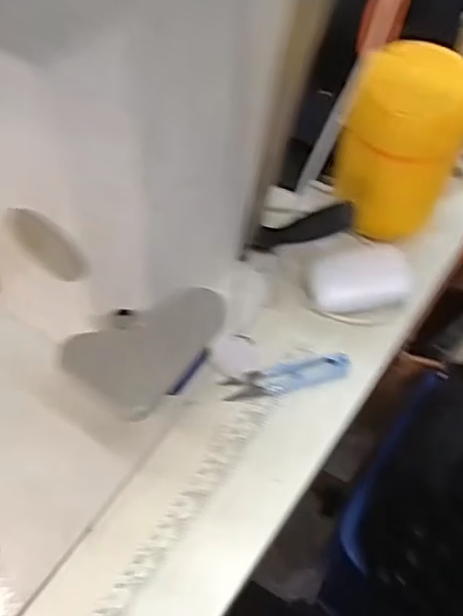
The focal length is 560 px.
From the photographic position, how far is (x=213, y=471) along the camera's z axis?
1.298 ft

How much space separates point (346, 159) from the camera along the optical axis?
0.496m

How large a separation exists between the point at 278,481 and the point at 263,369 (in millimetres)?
94

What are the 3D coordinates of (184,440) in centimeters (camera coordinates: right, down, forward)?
(-3.6, 10.6, 41.2)

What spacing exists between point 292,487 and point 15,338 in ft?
0.778

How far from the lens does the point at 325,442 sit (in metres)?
0.406

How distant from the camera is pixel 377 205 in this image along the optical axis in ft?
1.615

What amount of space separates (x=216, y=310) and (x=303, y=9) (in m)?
0.162

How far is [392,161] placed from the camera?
0.464 metres

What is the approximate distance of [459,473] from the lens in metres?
0.368

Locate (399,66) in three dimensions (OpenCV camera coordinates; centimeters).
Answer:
(11.5, -15.4, 43.3)

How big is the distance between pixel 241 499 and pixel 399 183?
0.904 ft

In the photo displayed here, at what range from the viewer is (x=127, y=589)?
13.57 inches

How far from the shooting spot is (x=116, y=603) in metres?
0.339

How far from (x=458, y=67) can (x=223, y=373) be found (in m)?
0.267

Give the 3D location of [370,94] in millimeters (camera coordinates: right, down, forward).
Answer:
(100, -141, 448)

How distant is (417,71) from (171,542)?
1.202ft

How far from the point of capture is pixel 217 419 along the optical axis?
1.381 ft
